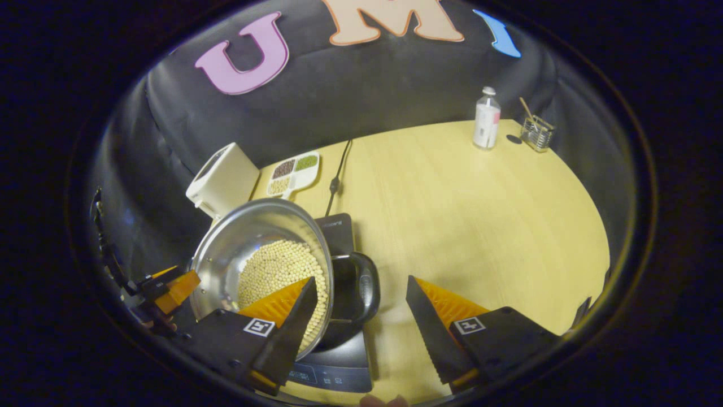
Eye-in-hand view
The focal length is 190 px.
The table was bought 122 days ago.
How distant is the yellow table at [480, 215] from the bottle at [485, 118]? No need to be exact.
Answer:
I'd say 27 cm.
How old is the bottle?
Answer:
The photo doesn't show how old the bottle is.
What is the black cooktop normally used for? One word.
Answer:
Cooking
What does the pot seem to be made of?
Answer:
The pot seems to be made of metal.
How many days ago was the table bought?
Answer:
The table was bought 122 days ago.
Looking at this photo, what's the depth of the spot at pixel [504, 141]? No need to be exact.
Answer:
I'd say 38 cm.
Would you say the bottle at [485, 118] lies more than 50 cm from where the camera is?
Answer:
no
